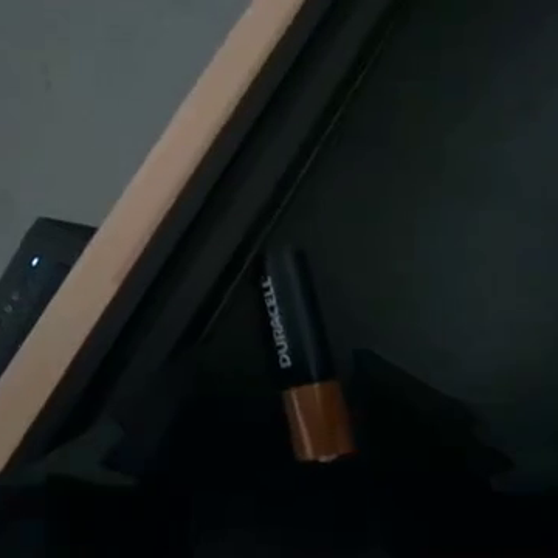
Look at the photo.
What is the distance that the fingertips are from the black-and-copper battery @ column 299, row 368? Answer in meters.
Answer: 0.010
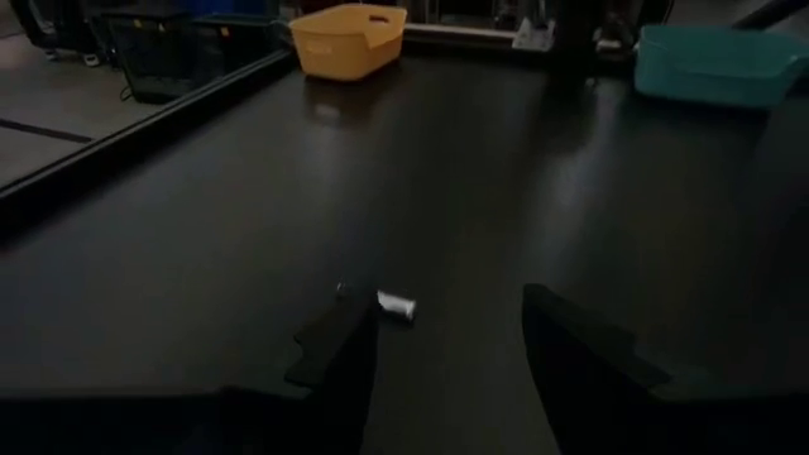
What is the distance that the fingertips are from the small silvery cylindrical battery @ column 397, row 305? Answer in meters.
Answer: 0.114
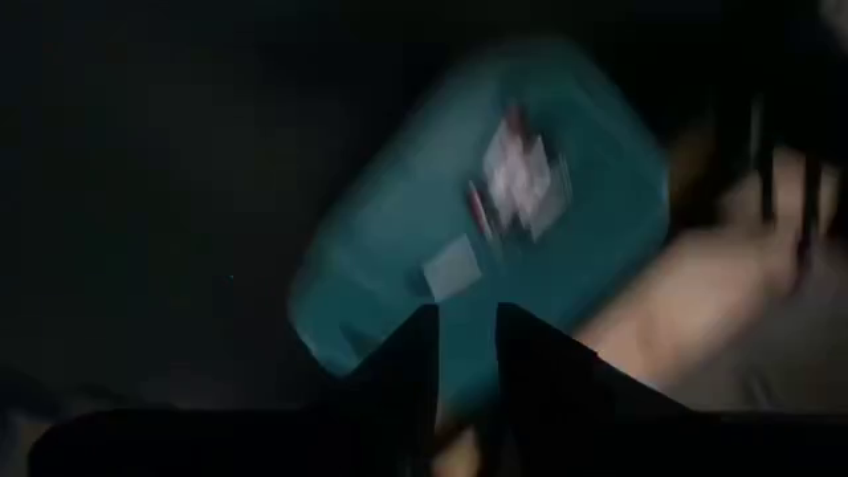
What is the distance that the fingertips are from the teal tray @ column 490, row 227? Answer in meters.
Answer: 0.118
